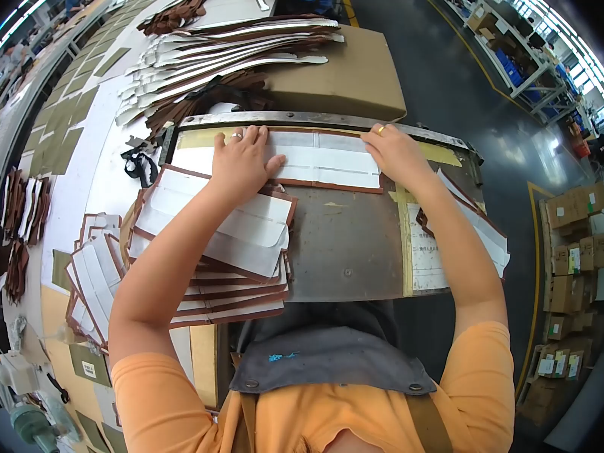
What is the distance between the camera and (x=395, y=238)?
0.345m

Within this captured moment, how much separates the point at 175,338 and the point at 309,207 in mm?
388

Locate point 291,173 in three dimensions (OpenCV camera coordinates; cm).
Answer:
(-1.6, -8.0, 34.6)

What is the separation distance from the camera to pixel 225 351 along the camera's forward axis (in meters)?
0.479

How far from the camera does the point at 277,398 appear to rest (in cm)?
17.6

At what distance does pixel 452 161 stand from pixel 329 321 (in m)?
0.429

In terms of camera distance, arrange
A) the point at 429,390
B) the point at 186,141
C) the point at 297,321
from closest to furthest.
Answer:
the point at 429,390
the point at 186,141
the point at 297,321

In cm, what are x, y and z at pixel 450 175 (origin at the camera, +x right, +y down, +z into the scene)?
(29.4, -10.2, 38.3)

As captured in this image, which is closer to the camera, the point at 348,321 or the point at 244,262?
the point at 244,262

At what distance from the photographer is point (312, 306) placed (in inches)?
18.86

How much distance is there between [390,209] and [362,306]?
0.253m

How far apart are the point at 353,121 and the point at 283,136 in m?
0.129

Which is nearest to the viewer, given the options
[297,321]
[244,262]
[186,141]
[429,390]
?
[429,390]

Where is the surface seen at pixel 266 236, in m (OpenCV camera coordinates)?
(-0.047, 0.013, 0.306)

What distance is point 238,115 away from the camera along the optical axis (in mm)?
361

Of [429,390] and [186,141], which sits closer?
[429,390]

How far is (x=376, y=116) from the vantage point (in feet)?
1.934

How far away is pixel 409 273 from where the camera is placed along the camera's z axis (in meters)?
0.336

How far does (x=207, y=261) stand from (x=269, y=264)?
0.087 metres

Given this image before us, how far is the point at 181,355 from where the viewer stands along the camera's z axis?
387mm

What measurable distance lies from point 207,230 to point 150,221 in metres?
0.131

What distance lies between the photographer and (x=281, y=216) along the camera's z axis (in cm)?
31.4
